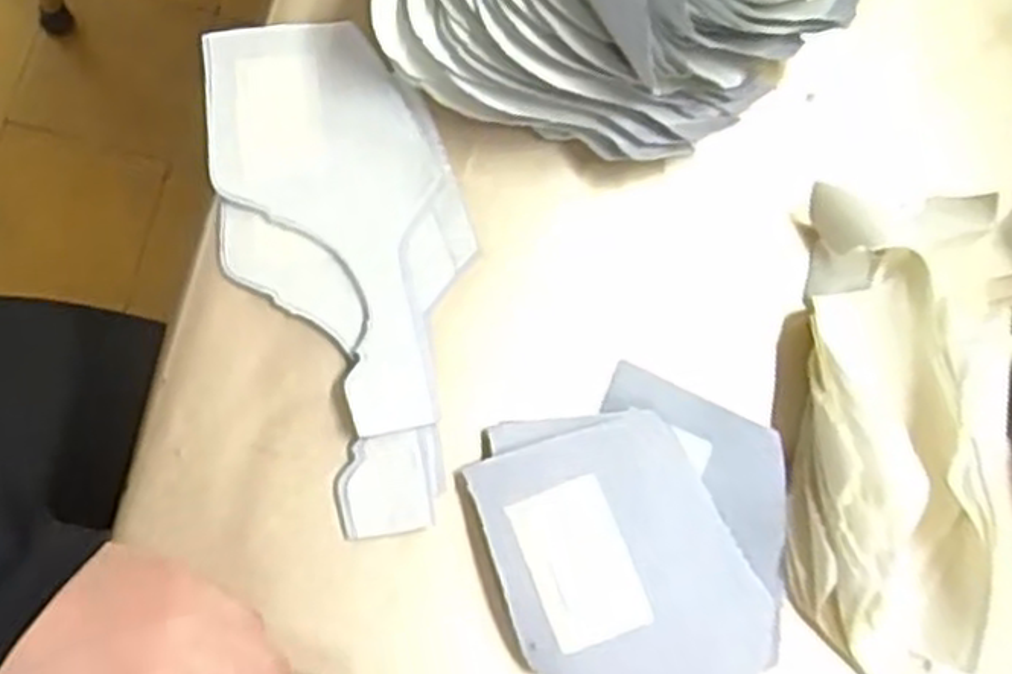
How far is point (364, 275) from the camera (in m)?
0.421
